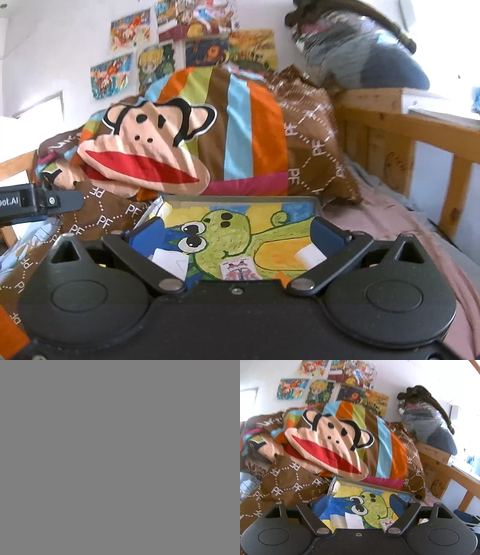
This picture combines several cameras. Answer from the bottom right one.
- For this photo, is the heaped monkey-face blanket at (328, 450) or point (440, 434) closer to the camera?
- The heaped monkey-face blanket at (328, 450)
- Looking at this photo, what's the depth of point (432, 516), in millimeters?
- 66 millimeters
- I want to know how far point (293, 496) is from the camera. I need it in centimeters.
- 33 centimeters
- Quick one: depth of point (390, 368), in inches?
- 42 inches
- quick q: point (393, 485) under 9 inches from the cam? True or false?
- False
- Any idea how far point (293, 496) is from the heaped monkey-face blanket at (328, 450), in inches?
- 8 inches
